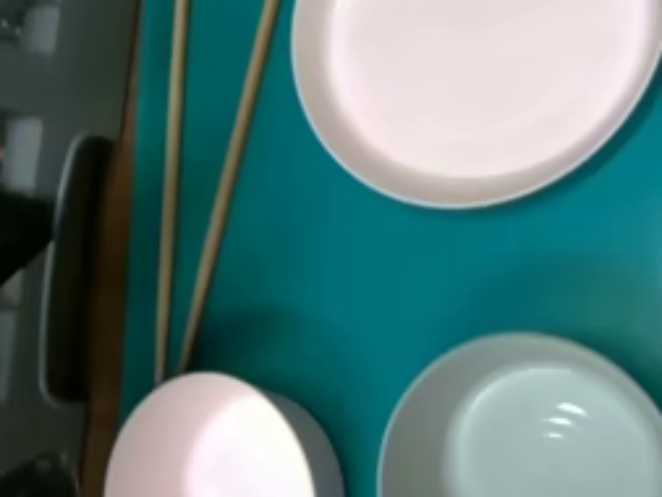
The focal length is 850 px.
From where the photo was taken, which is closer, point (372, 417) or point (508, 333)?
point (508, 333)

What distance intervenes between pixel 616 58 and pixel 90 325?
1.081 feet

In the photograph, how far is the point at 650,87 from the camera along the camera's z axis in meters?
0.355

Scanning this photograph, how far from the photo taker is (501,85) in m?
0.387

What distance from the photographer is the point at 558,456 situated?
0.358 metres

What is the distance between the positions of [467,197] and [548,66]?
70mm

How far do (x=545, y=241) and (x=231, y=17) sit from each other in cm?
22.5

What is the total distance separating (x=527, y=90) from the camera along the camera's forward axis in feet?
1.246

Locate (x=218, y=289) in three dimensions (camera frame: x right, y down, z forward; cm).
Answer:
(-5.9, 2.1, 46.3)

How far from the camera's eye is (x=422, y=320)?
400 mm

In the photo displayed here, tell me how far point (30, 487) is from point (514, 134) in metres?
0.324

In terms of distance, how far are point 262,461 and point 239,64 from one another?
212 millimetres

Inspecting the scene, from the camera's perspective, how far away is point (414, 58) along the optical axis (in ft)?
1.347

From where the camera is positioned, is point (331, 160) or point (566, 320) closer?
point (566, 320)

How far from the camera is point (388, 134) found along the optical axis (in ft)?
1.350

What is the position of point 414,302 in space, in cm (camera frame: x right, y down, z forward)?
(4.0, 2.5, 40.3)

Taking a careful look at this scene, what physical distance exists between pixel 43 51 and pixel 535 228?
0.932ft

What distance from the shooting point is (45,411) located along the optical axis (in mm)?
485

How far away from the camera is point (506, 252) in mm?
382

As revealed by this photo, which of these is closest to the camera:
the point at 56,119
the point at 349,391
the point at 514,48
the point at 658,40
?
the point at 658,40

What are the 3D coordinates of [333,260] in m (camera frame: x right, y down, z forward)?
(0.002, 0.005, 0.428)

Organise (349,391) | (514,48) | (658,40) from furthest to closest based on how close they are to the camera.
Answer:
(349,391) > (514,48) > (658,40)
